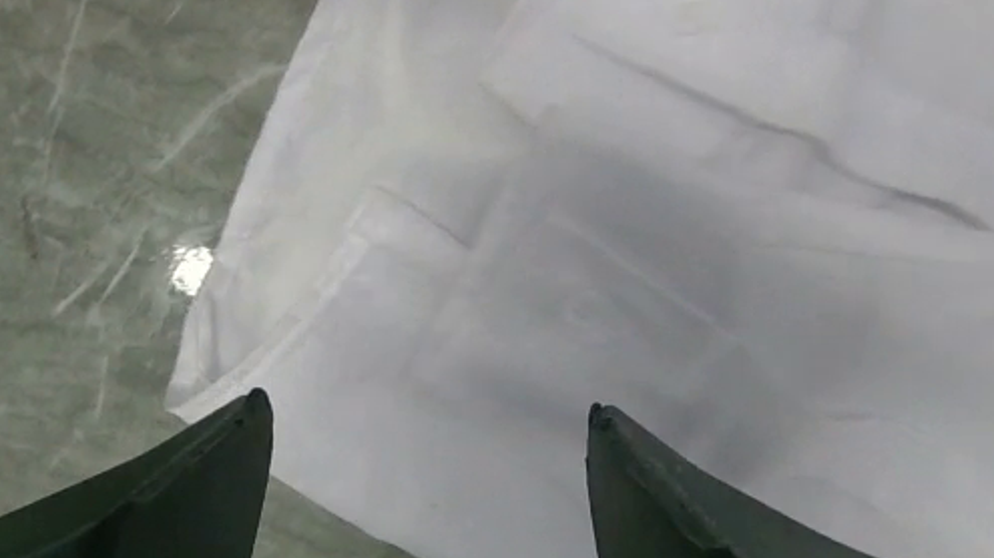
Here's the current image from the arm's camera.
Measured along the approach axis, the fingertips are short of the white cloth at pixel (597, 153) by 92 mm.
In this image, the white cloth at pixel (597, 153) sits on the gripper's right.
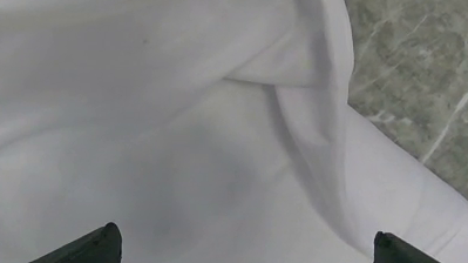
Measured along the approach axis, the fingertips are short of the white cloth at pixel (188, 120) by 101 mm.
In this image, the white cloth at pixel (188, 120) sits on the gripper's left.
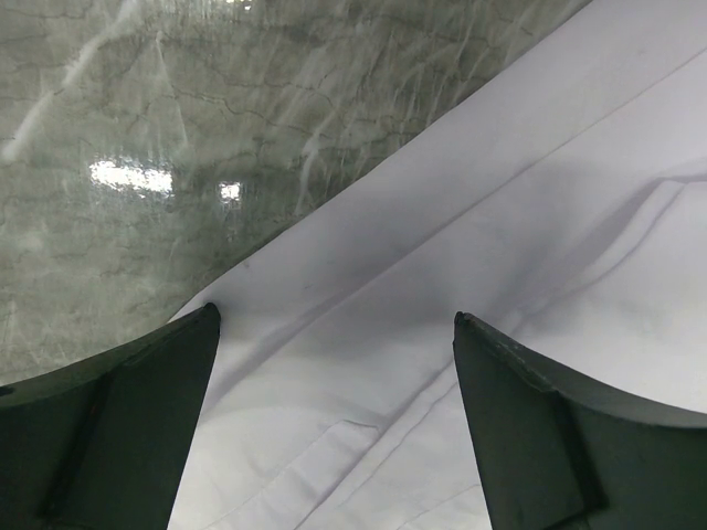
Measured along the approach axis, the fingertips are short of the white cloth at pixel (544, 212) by 25 mm.
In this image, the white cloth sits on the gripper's right.
